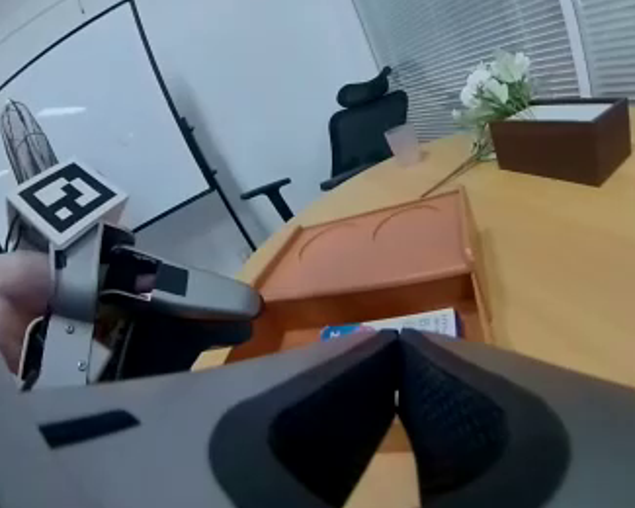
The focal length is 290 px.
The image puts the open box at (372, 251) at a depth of 31.2 cm.
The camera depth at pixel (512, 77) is 37.0 cm.
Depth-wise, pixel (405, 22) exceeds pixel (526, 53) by 37.3 cm.
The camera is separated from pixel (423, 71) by 103.2 cm.
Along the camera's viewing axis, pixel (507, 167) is 42.5 cm out.
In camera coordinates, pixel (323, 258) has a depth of 34.9 cm.
